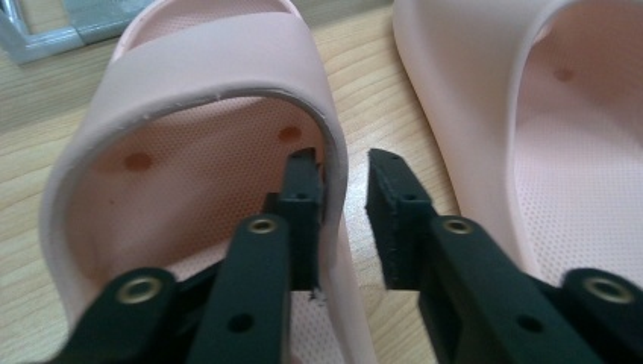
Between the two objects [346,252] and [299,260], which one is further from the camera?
[346,252]

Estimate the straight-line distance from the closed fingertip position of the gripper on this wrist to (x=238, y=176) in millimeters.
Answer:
59

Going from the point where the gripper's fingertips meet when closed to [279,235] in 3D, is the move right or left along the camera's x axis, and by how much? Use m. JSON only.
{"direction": "left", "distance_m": 0.019}

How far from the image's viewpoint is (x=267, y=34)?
0.321 ft

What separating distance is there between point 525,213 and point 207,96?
126 millimetres

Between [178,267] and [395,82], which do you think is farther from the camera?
[395,82]

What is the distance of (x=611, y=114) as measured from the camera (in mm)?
163

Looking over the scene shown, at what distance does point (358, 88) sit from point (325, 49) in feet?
0.121

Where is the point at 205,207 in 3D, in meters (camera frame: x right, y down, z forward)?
(-0.050, 0.011, 0.142)

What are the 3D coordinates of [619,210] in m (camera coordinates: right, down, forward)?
(0.124, 0.012, 0.136)

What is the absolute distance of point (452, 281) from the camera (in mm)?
62

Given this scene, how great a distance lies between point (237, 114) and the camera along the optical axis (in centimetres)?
14.9

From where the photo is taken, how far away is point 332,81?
19.4 centimetres

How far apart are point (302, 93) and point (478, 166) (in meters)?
0.099

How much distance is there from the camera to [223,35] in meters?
0.094

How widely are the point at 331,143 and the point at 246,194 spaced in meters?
0.067

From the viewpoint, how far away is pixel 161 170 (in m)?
0.139

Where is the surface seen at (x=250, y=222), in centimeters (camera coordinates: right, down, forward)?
(-1.7, 0.9, 7.7)

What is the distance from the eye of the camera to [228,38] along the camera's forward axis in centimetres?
9.3

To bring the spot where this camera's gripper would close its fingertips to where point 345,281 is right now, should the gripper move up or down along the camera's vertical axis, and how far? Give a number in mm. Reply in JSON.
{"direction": "down", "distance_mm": 39}

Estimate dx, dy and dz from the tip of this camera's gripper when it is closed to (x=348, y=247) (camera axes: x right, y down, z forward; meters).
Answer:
(0.002, 0.027, 0.035)

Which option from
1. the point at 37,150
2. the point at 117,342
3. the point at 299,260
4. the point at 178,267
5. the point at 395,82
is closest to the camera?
the point at 117,342

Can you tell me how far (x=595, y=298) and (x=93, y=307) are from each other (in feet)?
0.284

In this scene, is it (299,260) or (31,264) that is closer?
(299,260)

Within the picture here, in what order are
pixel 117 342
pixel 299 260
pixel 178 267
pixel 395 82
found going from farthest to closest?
pixel 395 82, pixel 178 267, pixel 299 260, pixel 117 342

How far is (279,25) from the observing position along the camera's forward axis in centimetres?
10.6

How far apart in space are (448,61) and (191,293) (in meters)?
0.153
